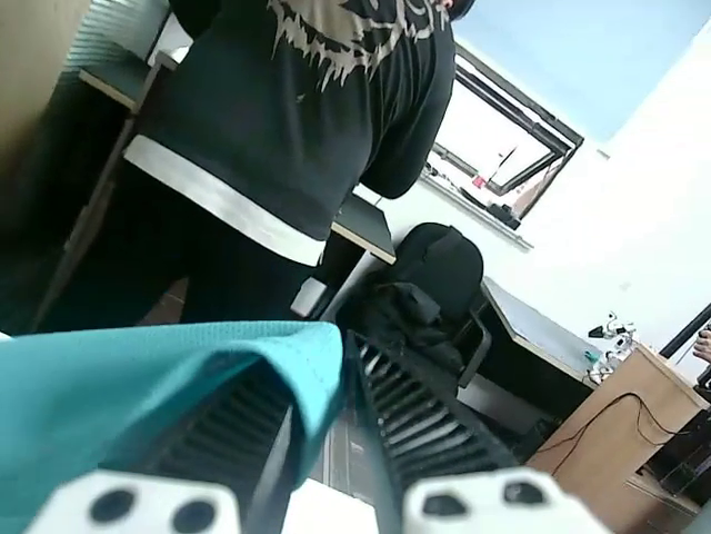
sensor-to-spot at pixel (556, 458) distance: 1.9 metres
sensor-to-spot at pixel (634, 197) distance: 2.3 metres
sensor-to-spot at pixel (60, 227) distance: 2.0 metres
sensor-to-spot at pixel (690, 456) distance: 1.8 metres
